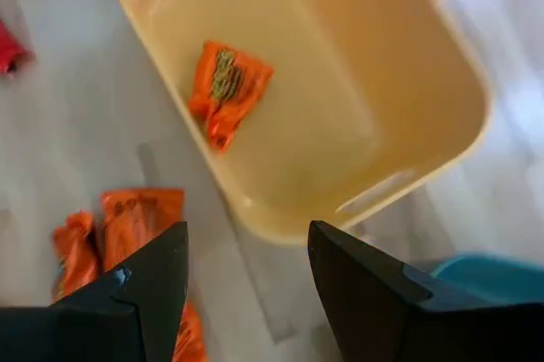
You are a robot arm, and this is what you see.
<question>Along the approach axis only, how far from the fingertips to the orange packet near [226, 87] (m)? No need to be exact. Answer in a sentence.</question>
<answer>Depth-wise, along the approach, the orange packet near [226, 87] lies in front of the fingers by 0.13 meters.</answer>
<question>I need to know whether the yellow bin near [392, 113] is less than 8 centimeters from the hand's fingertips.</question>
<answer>no</answer>
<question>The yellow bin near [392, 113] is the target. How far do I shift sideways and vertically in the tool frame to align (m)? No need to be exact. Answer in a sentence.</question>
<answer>It's 0.10 meters right and 0.02 meters up in the gripper's frame.</answer>
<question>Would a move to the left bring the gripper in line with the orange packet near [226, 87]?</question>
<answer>yes</answer>
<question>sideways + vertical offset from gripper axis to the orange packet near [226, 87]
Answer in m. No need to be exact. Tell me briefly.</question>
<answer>Go 0.01 meters left and 0.04 meters up.</answer>
